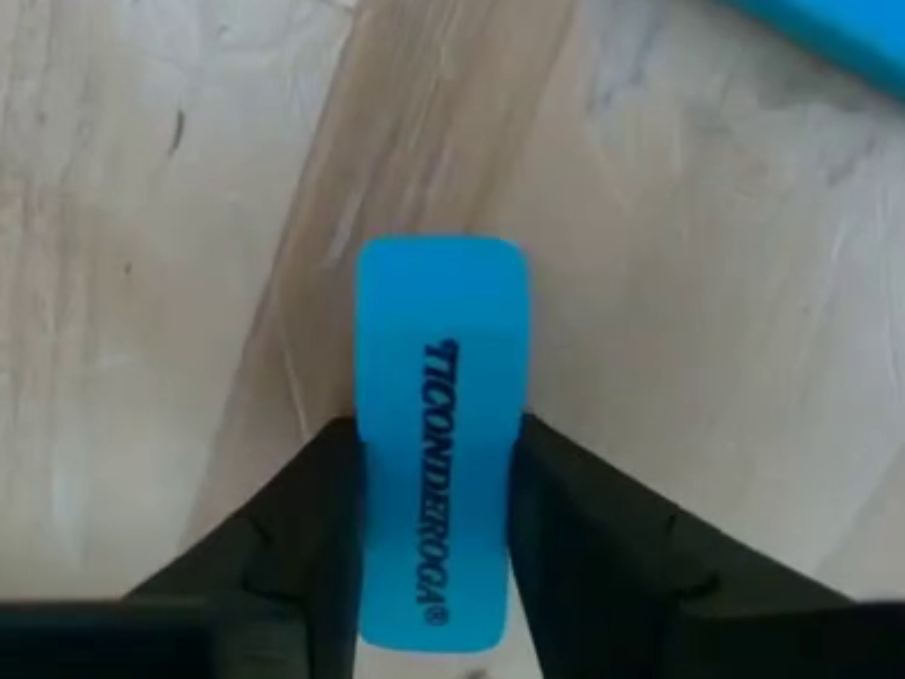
From the image, the width of the light-blue eraser near (440, 284) is estimated at 0.7 in.
